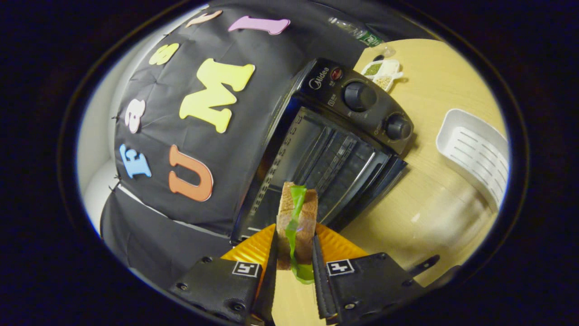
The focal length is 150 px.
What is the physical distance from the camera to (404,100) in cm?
18.9

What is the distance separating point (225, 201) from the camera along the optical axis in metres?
0.721

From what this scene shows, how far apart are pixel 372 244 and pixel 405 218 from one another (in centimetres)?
7.0

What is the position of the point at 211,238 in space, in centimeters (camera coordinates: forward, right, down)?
(72.2, -51.2, 53.2)

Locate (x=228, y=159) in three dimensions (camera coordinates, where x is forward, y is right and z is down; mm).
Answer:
(617, -283, -33)

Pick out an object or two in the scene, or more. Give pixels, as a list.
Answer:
- black electric oven (334,149)

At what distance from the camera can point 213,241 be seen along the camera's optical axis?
27.64 inches

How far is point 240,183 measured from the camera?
0.674 metres

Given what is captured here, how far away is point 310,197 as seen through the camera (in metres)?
0.132

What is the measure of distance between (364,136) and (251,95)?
52.0 centimetres

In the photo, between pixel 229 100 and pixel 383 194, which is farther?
pixel 229 100

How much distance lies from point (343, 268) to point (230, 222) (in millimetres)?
921

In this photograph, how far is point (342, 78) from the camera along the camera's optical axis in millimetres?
108

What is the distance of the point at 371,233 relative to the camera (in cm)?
18.7

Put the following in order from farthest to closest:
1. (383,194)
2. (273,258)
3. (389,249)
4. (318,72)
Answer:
(383,194) > (389,249) > (318,72) > (273,258)

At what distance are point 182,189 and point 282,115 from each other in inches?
33.73

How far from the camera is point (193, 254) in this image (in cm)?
48.6

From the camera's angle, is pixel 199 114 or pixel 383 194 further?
pixel 199 114
